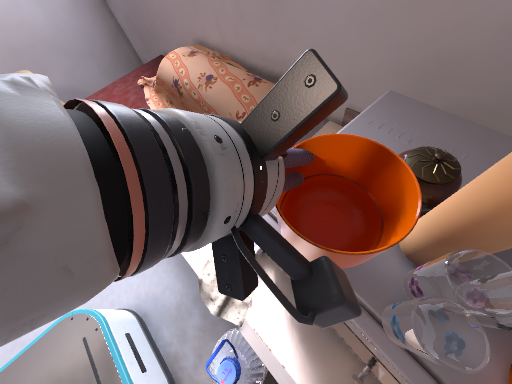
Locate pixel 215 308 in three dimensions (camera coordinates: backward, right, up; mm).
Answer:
(-481, -97, -279)

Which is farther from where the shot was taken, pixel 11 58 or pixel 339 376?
pixel 11 58

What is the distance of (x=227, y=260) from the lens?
0.413 feet

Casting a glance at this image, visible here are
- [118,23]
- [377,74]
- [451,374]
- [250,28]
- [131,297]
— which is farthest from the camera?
[118,23]

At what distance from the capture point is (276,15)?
627 millimetres

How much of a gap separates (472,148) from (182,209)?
0.430 metres

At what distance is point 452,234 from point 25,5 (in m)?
2.442

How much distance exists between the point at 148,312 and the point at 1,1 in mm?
2123

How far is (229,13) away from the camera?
0.758 m

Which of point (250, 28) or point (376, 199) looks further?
point (250, 28)

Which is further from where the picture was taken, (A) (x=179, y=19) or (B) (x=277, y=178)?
(A) (x=179, y=19)

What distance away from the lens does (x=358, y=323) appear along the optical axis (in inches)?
8.62

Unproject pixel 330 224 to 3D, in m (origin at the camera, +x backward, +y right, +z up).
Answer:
(-0.241, 0.089, -0.039)

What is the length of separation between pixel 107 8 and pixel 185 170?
2.426 meters

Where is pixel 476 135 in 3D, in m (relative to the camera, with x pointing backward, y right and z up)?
(-0.314, 0.345, 0.088)

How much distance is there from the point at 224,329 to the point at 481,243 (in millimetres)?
879

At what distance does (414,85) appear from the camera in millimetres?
491

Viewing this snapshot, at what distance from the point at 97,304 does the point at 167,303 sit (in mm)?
349

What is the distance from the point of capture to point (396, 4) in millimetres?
418

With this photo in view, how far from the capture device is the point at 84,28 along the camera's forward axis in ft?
5.195

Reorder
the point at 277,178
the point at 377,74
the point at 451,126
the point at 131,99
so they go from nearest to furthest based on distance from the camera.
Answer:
the point at 277,178
the point at 451,126
the point at 377,74
the point at 131,99

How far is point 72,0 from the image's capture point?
1467 millimetres

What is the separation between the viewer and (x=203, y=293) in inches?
20.45
